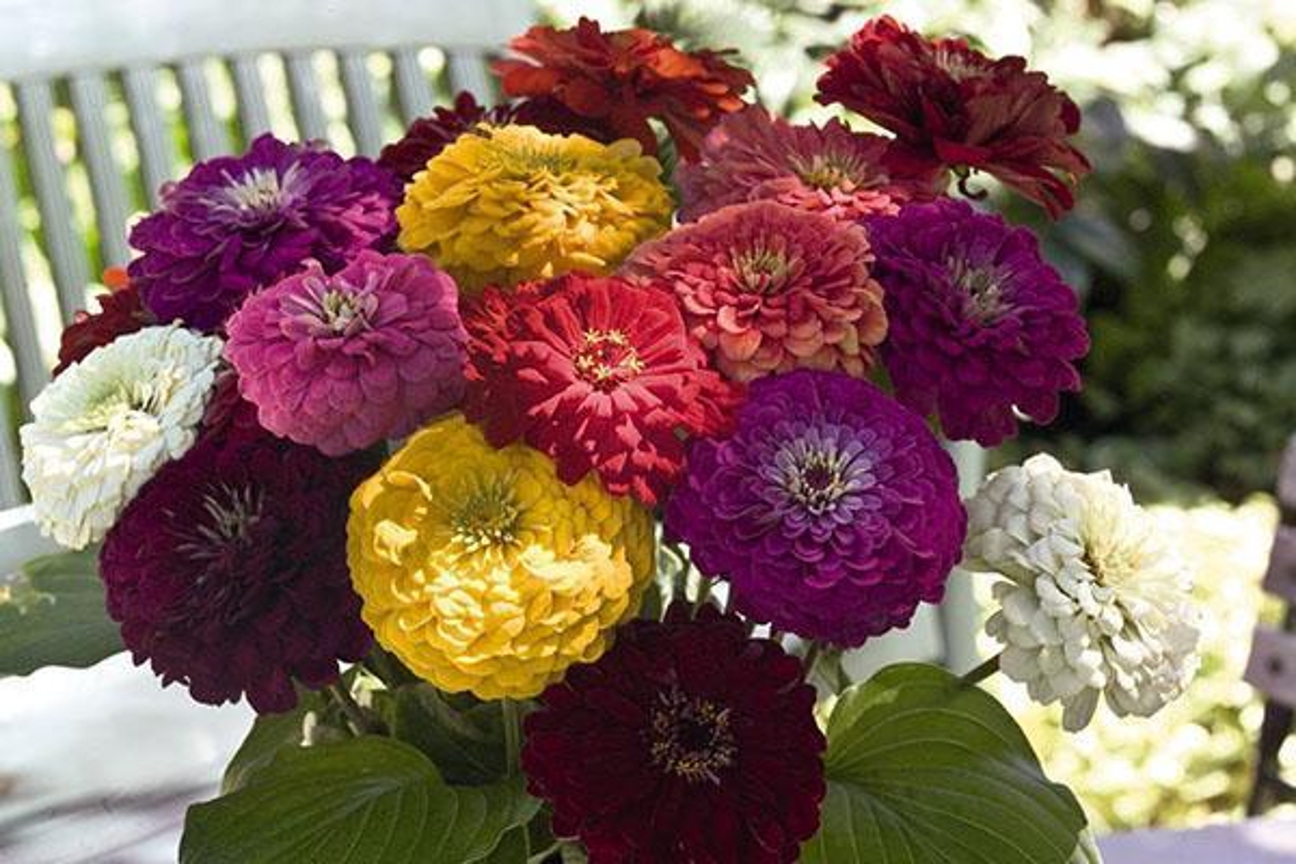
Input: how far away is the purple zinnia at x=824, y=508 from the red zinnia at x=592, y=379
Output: 92 millimeters.
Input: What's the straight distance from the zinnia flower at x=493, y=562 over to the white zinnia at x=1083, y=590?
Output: 213 millimeters.
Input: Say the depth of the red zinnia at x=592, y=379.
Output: 954 millimeters.
